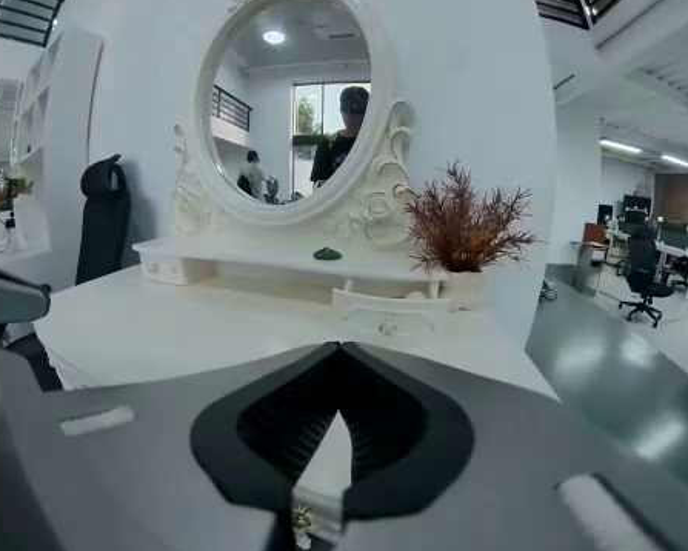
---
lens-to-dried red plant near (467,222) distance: 36 cm
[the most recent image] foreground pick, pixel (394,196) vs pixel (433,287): pixel (433,287)
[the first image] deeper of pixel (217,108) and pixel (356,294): pixel (217,108)
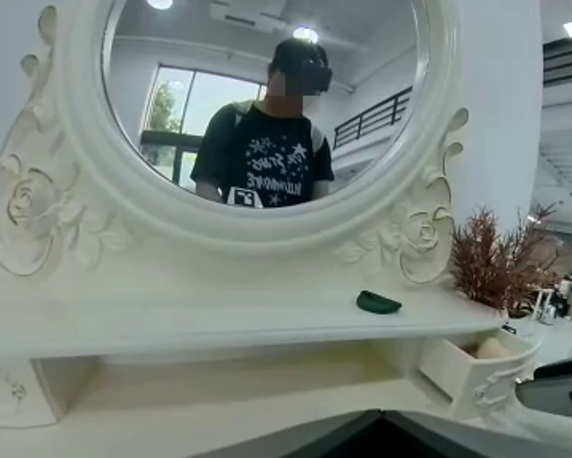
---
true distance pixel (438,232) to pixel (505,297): 16 cm
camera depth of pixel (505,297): 27 cm
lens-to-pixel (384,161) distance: 31 cm
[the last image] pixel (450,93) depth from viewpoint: 31 cm
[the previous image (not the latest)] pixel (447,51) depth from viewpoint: 34 cm
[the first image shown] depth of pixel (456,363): 30 cm
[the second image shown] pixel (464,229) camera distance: 33 cm
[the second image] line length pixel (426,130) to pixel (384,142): 6 cm
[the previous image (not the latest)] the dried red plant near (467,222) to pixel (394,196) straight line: 16 cm
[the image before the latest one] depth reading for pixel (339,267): 41 cm
